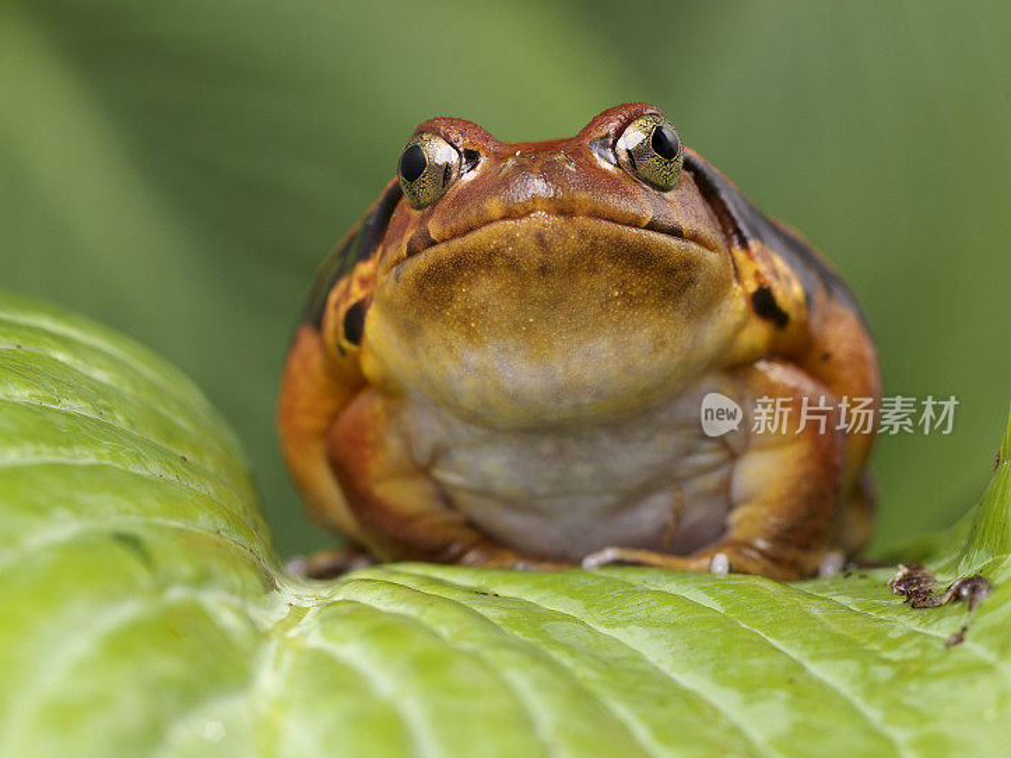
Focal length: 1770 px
Does the frog at (579, 368) have a width larger than 8 cm? Answer yes or no.

No.

Checking: how far is the frog at (579, 368) from my camera right now? Reply in plain English.

I'd say 14.3 cm.

